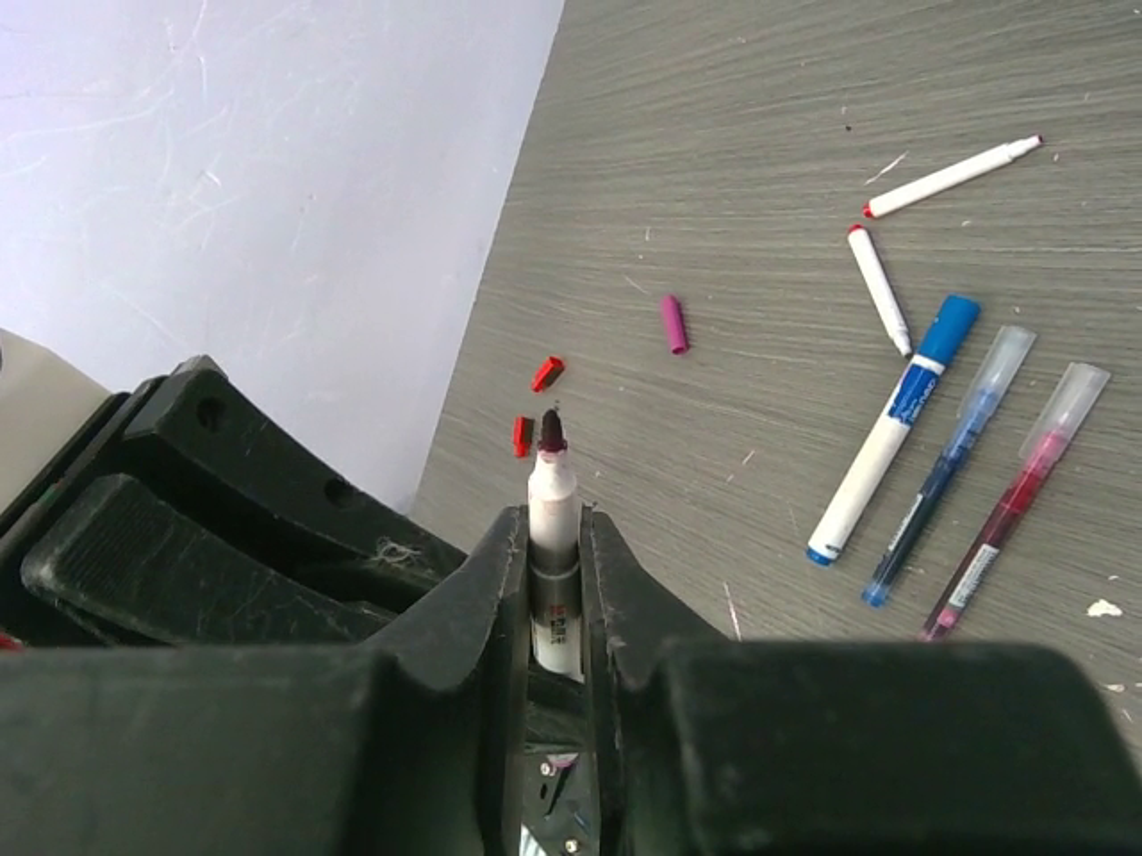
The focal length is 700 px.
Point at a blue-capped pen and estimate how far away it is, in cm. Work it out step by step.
Location: (1012, 343)
Edges: (874, 604), (1020, 328)
Size in the image = sqrt((1020 - 874)^2 + (604 - 328)^2) = 312 px
Real size ≈ 14.0 cm
Distance from the camera = focal length * real size / size in the image = 700 * 14.0 / 312 = 31.4 cm
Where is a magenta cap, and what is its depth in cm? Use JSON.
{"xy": [671, 311], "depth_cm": 47.6}
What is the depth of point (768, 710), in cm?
3.2
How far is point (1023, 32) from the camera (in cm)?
33.2
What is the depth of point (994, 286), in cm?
31.9
